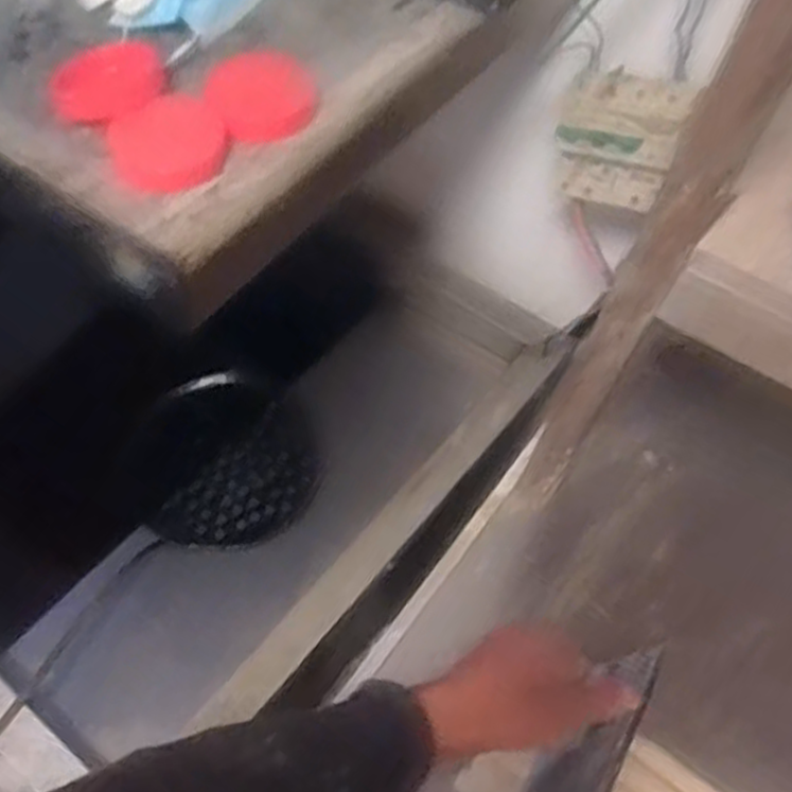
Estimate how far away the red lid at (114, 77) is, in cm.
51.0
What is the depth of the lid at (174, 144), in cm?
47.6
